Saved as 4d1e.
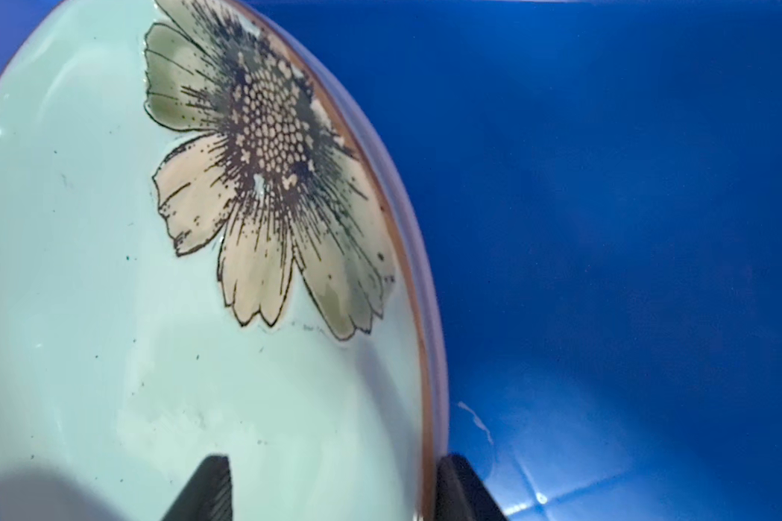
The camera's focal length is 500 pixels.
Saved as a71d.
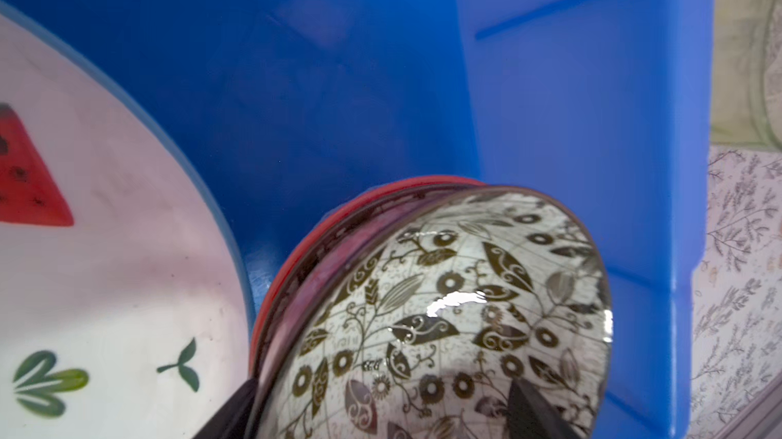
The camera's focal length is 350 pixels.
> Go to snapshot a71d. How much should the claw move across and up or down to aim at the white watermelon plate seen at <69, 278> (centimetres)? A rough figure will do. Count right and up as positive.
(-9, 2)
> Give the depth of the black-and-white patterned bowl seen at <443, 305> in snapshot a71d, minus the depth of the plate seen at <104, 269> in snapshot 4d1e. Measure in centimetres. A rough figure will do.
-4
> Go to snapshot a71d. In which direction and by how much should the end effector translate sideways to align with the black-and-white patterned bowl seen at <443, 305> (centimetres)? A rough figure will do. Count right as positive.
2
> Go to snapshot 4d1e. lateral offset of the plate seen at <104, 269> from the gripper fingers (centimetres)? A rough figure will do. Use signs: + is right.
-8
